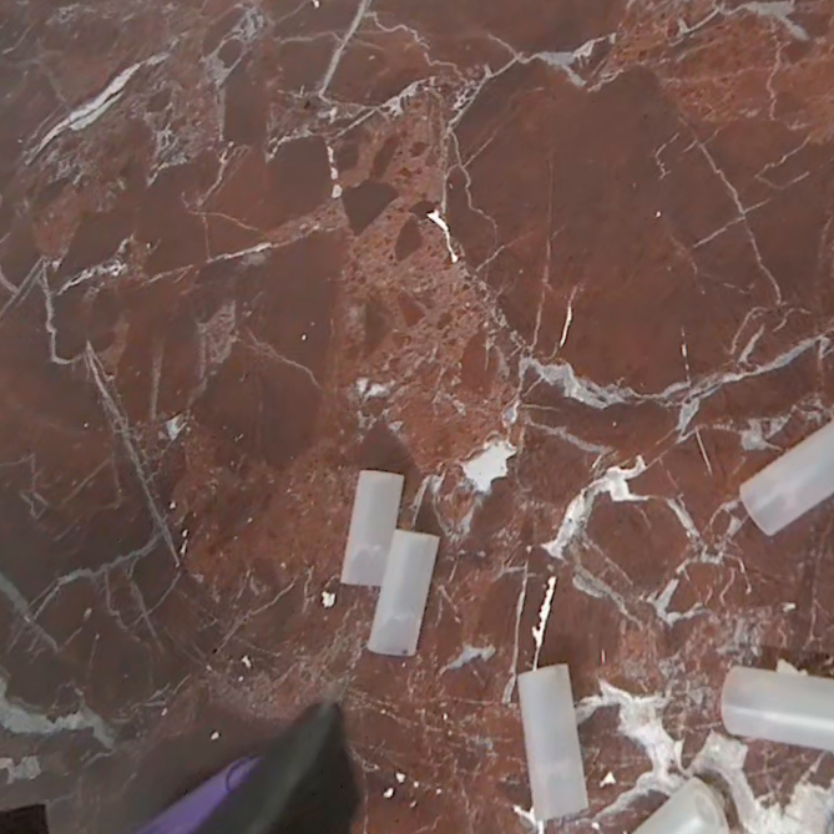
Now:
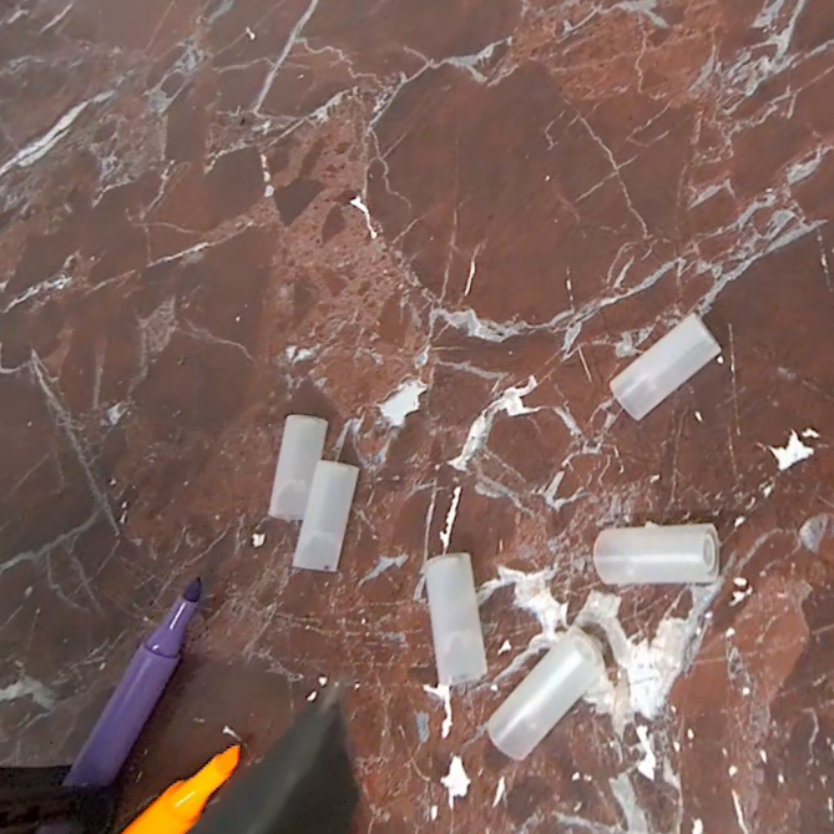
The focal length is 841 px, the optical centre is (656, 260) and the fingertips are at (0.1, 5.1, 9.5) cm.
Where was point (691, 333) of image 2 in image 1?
out of view
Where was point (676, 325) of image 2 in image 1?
[819, 423]
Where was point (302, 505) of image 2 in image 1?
[377, 575]
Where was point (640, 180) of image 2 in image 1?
[772, 230]
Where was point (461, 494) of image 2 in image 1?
[557, 586]
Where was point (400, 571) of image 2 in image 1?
[486, 665]
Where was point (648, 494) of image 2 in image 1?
[782, 625]
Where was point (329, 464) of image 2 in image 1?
[408, 534]
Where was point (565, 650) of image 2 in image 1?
[683, 807]
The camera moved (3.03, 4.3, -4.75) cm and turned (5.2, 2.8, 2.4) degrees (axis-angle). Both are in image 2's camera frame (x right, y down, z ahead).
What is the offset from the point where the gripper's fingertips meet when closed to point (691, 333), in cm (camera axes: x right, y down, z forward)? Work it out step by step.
Same point in image 1: out of view, so can't triangulate
Depth ≈ 27.3 cm
Right of the camera ≈ 1.1 cm
Down from the camera ≈ 2.2 cm
From the fingertips = (right, down, depth) - fingertips = (1.1, 2.2, 27.3) - (0.1, 5.1, 9.5) = (1.0, -2.9, 17.8) cm
Between the fingers? no
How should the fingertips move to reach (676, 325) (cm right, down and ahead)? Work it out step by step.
Same point in image 1: (819, 423)
Lens distortion: small
Without the rotation = (819, 423) rotated by (-5.2, -2.8, -2.4) degrees = (788, 496)
Parallax in y = 496 - 325 = 171 px
Pixels from centre = 496 - 260 = 236 px
Depth = (focal length * move down - pixels from centre * move ahead) / parallax = (841 * 4.3 - 236 * (-4.75)) / 171 = (3616.3 - (-1121)) / 171 = 4737.3 / 171 = 27.7 cm
Right of the camera = (x - centre x) * depth / focal length = (676 - 656) * 27.7 / 841 = 0.7 cm
Down from the camera = (y - centre y) * depth / focal length = (325 - 260) * 27.7 / 841 = 2.1 cm
From the fingertips = (right, down, depth) - fingertips = (0.7, 2.1, 27.7) - (0.1, 5.1, 9.5) = (0.6, -3.0, 18.2) cm
Between the fingers? no
